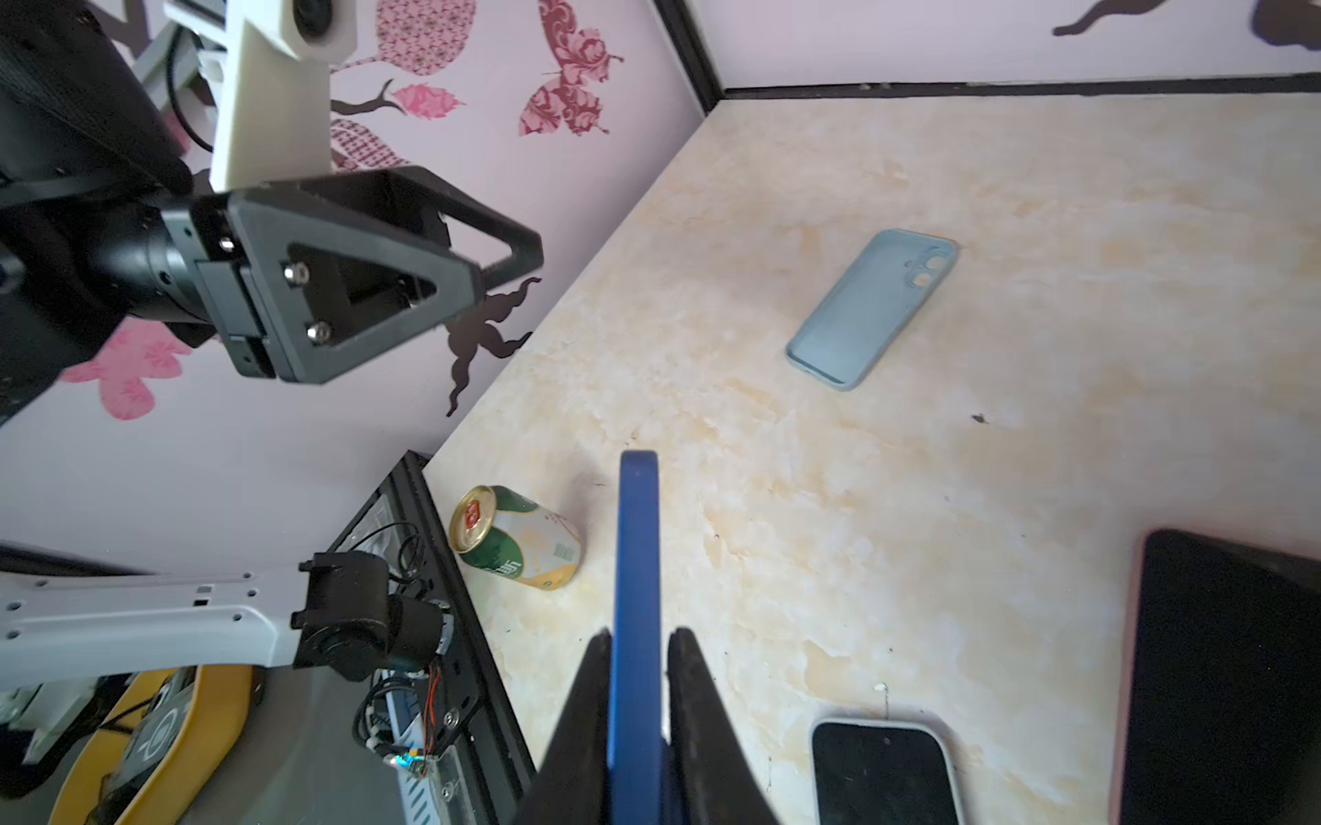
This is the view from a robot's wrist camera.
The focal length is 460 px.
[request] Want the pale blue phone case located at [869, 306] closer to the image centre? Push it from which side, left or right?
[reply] Right
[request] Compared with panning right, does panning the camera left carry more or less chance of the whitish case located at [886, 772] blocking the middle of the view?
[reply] Less
